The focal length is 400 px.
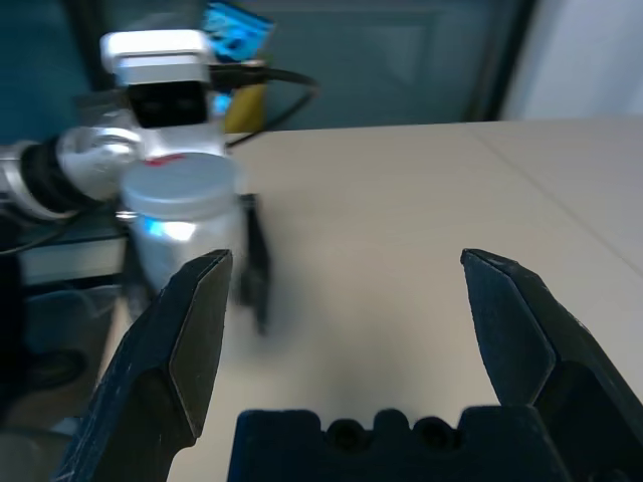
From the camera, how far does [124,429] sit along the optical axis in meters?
0.067

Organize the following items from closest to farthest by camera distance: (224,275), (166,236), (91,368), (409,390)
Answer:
(224,275) → (166,236) → (409,390) → (91,368)

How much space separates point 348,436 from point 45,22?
1507 millimetres

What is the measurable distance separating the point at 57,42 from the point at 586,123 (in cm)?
145.3

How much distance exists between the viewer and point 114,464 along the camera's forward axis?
0.063m

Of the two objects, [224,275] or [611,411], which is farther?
[224,275]

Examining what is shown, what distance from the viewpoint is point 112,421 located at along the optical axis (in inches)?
2.57

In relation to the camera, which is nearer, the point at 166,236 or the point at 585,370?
the point at 585,370

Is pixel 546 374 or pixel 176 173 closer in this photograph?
pixel 546 374

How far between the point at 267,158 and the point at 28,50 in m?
0.987

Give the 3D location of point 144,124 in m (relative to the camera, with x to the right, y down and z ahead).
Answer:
(-0.097, -0.066, 0.225)

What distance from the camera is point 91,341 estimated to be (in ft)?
4.182

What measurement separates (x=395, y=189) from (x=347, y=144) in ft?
0.579

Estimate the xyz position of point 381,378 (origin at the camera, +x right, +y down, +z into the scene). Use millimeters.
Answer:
(62, 128, 364)

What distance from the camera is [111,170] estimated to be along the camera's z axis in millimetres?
314

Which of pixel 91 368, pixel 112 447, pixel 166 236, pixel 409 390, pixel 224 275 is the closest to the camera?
pixel 112 447

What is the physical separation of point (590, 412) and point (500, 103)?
2.132 m

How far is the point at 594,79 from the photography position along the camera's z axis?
5.385 ft

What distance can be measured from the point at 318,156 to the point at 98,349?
1.023 m

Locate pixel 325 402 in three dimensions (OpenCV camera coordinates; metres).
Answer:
(0.010, 0.142, 0.344)

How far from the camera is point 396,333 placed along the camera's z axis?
40.3 centimetres

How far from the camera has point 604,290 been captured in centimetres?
45.6

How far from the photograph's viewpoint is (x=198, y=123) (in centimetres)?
23.5
